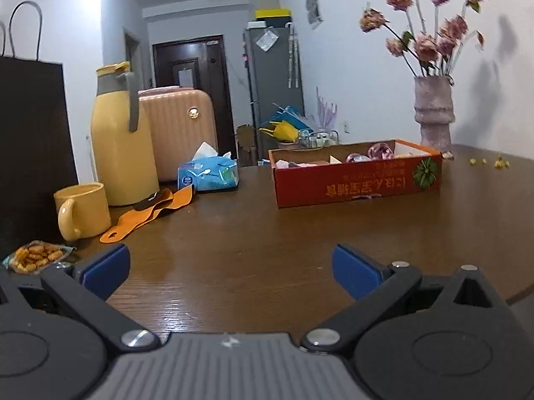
Looking at the gripper camera image, is the blue tissue pack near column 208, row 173 narrower than 4 inches? Format: JSON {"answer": true}
The blue tissue pack doesn't move. Which way, right or left, does the box near column 416, row 171 need to travel in the image to reach it? Format: JSON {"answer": "left"}
